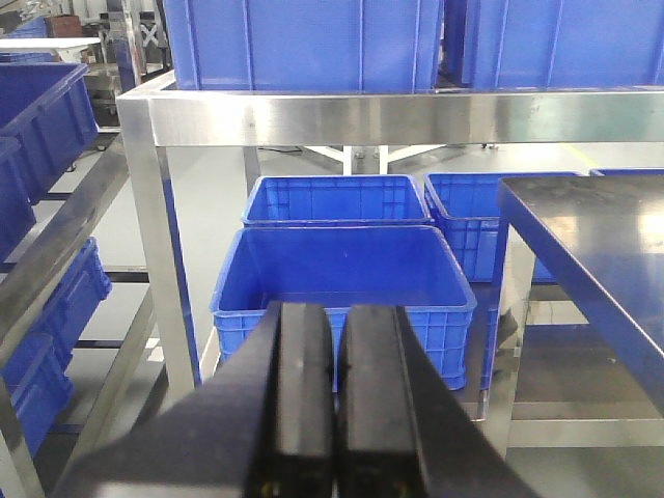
**Give me the range from the camera to point (579, 348).**
The camera sees point (579, 348) at a depth of 38.1 inches.

**Give me the range from the camera to point (578, 181).**
The camera sees point (578, 181) at a depth of 24.4 inches.

**Give me the range from the camera to point (355, 405).**
The camera sees point (355, 405) at a depth of 3.1 inches.

**Give me the range from the camera to point (224, 310).**
The camera sees point (224, 310) at a depth of 31.2 inches.

